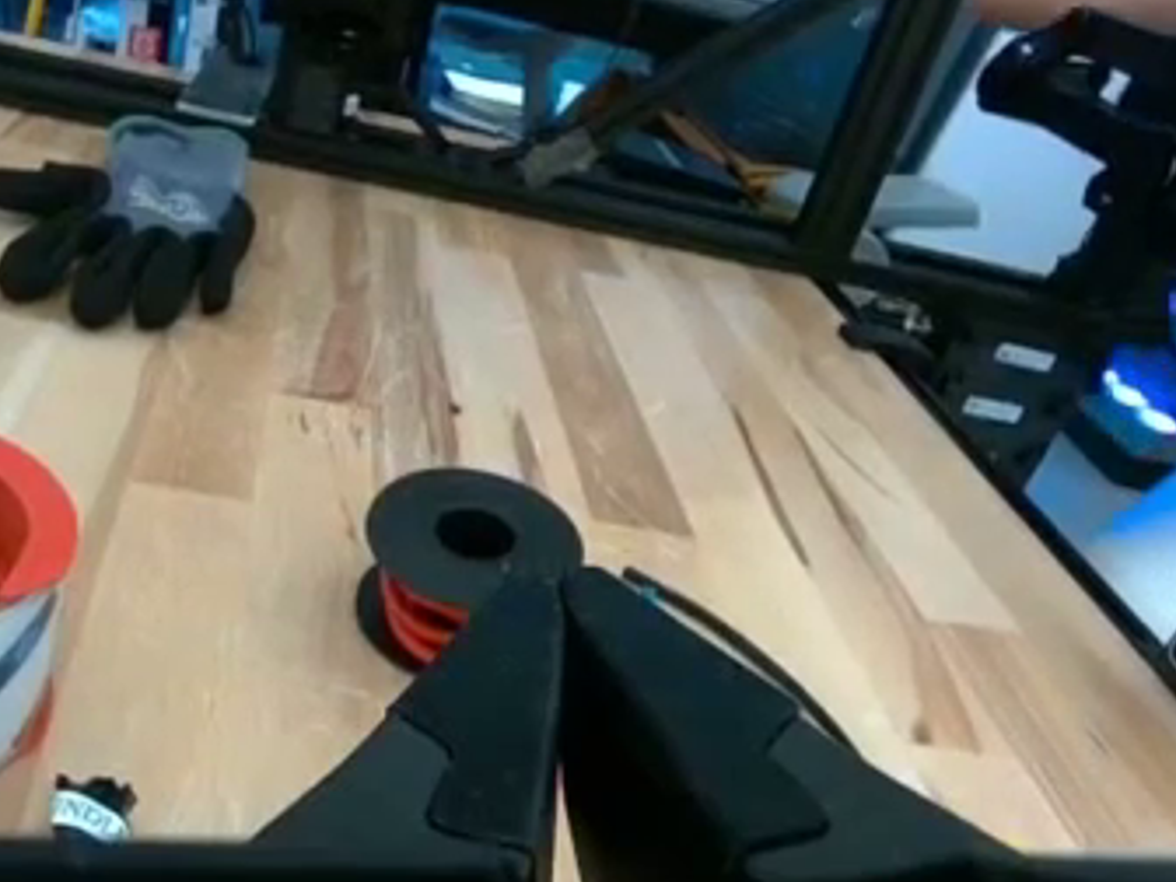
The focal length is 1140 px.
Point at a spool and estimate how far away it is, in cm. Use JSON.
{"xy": [463, 530], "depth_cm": 36.5}
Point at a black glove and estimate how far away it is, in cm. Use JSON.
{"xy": [159, 253], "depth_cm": 52.1}
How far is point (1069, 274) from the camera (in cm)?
83.6
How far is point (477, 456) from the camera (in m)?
0.47
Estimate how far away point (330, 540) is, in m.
0.40
